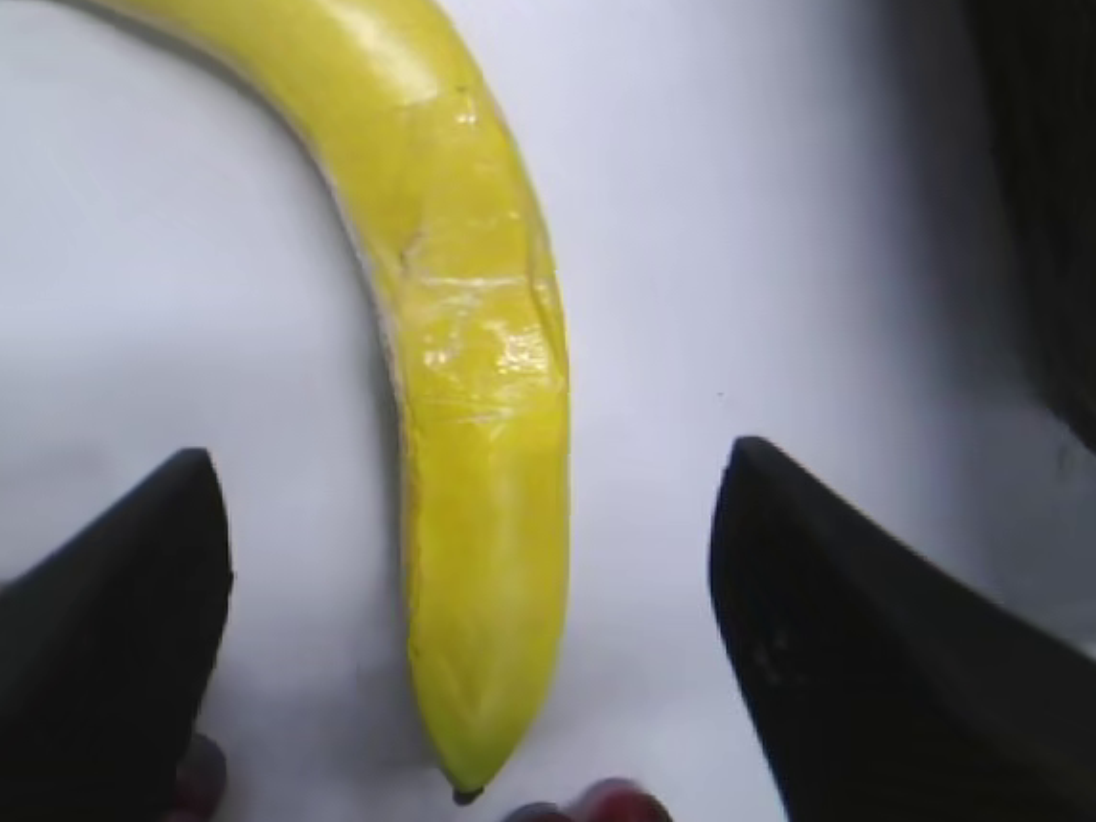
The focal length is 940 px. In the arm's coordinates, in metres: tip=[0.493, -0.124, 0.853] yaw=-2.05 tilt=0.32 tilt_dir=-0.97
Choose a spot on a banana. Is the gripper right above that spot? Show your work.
Banana: pixel (447, 305)
Spot straight below the gripper: (441, 452)
Offset right in the image ≈ 0.001 m
Offset up in the image ≈ 0.023 m
Image right, in the arm's axes = (cos(yaw), sin(yaw)) = (cos(-2.05), sin(-2.05)) = (-0.461, -0.887)
Image up, in the arm's axes = (-sin(yaw), cos(yaw)) = (0.887, -0.461)
Move = offset right × image right + offset up × image up = 0.001 × (-0.461, -0.887) + 0.023 × (0.887, -0.461) = (0.020, -0.011) m
New position = tip + move = (0.493, -0.124) + (0.020, -0.011) = (0.513, -0.135) m
Distance to move = √(0.020² + (-0.011)²) = 0.023 m
Lined up (within 0.02 m)? 0.023 ≥ 0.02, so no
